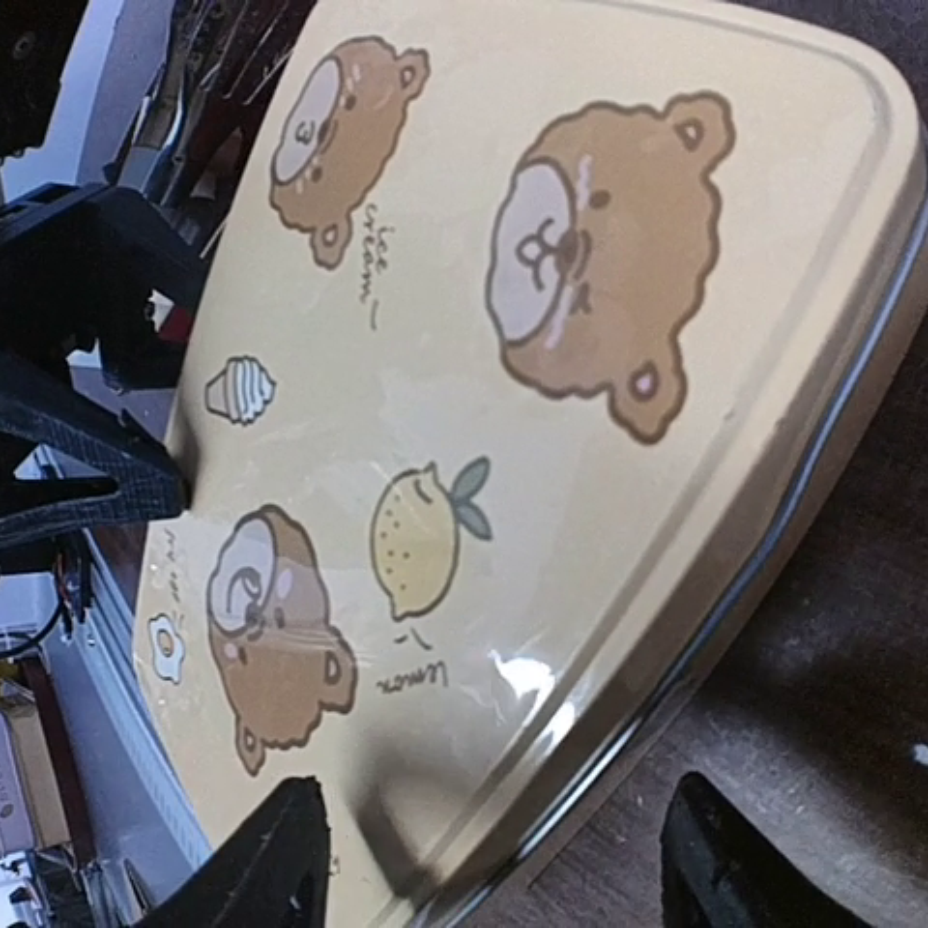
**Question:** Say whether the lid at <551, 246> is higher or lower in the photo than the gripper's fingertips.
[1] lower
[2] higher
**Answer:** 2

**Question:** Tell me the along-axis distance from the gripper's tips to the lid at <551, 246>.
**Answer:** 15 millimeters

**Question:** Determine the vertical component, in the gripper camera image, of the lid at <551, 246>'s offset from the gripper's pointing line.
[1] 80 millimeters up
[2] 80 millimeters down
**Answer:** 1

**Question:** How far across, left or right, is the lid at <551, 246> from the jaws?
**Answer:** 7 millimeters right

